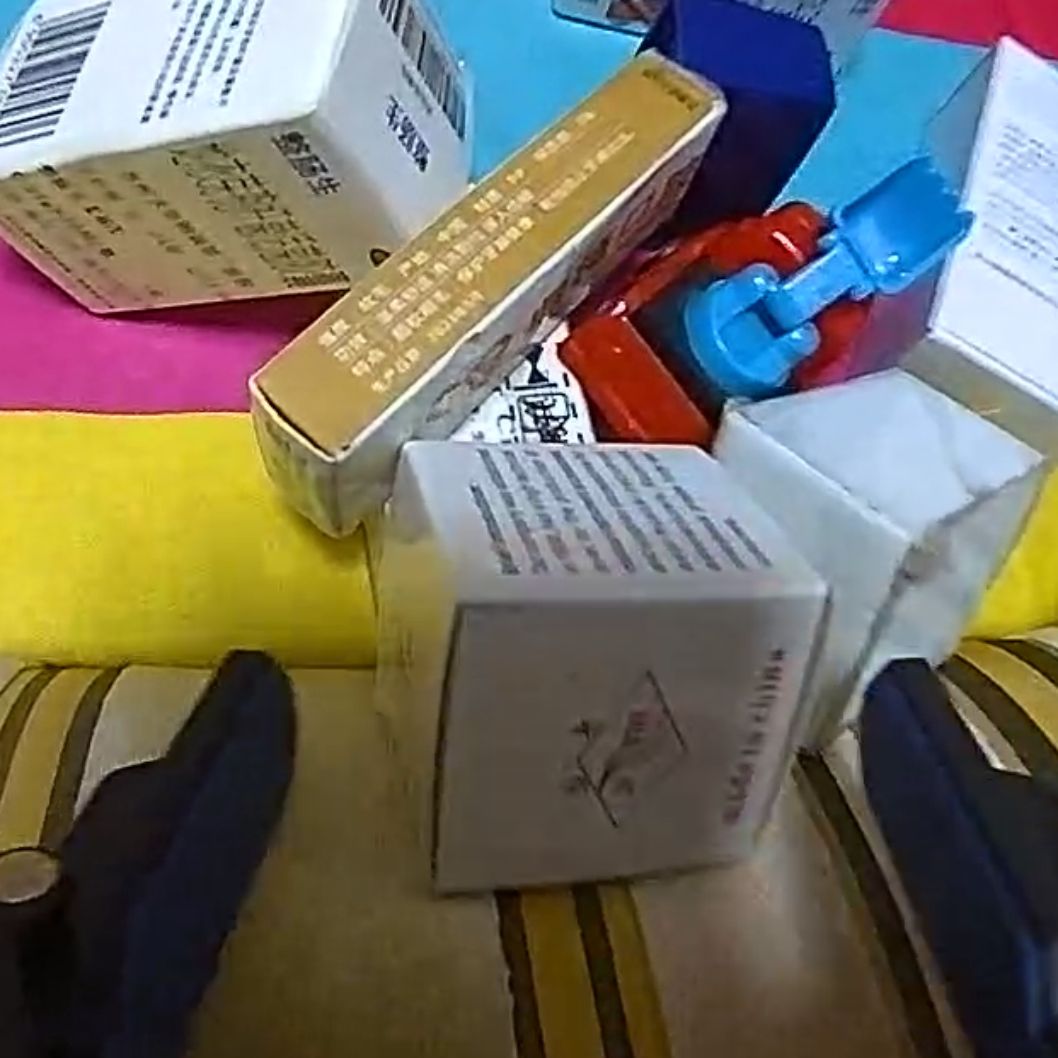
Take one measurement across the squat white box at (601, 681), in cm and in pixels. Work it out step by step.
Actual span ≈ 5.0 cm
Endpoints: (601, 445), (601, 878)
Apparent span = 878 - 445 = 433 px
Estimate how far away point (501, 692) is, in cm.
9.8
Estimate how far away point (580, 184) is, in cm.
13.4
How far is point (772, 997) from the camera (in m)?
0.102
